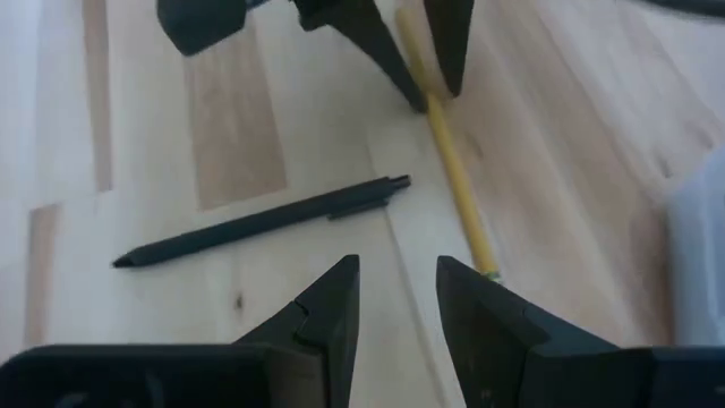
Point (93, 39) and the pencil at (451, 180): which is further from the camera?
Point (93, 39)
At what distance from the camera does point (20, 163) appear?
About 199 millimetres
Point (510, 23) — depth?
About 216 millimetres
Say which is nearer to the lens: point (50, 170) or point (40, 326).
Point (40, 326)
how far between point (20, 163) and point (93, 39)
About 88 millimetres
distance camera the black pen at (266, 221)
About 176 millimetres
